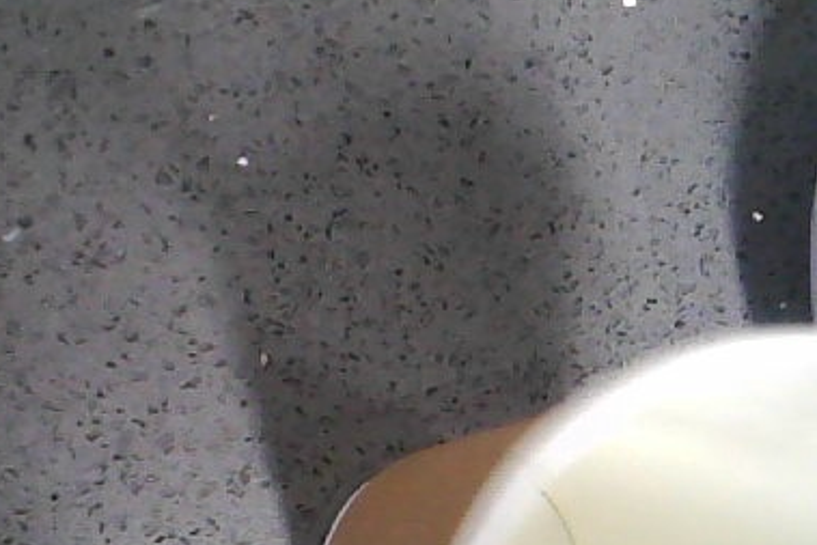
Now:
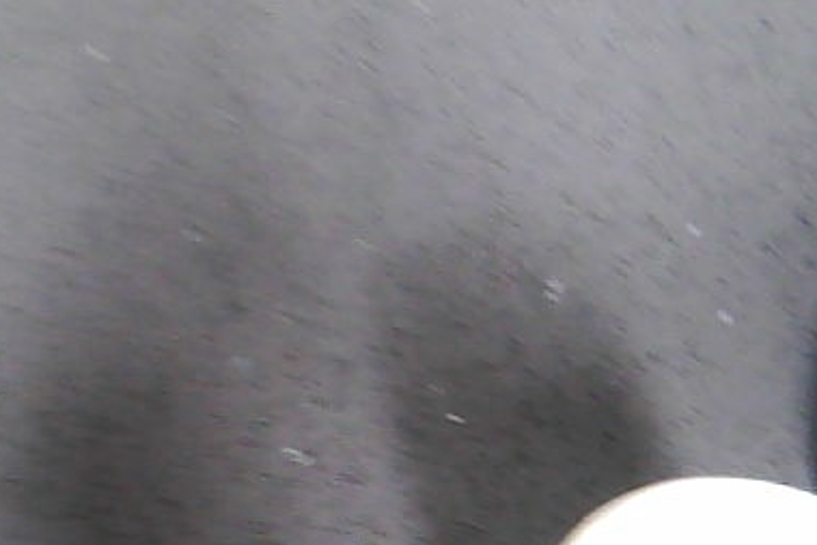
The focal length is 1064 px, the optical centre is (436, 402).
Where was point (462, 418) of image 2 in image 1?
[254, 163]
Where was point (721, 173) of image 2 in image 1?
out of view
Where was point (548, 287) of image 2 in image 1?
out of view
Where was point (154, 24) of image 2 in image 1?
out of view
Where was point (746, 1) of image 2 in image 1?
out of view
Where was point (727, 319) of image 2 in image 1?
[629, 1]
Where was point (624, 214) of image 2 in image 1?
out of view
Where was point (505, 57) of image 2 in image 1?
out of view
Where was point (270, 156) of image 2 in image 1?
out of view
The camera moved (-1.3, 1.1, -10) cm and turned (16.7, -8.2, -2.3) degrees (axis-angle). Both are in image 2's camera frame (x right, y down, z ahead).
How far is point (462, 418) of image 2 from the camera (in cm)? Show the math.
Match in image 1: (254, 163)
Lens distortion: small
Without the rotation = (254, 163) rotated by (-16.7, 8.2, 2.3) degrees = (415, 475)
Shift in y = 475 − 418 = 57 px
Pixels from centre = 475 − 402 = 73 px
Depth = (focal length × move down − pixels from centre × move ahead) ÷ shift = (1064 × 1.1 − 73 × (-10)) ÷ 57 = (1170.4 − (-730)) ÷ 57 = 1900.4 ÷ 57 = 33.3 cm
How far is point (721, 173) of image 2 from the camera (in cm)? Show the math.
Match in image 1: out of view, so can't triangulate
Depth ≈ 38.1 cm
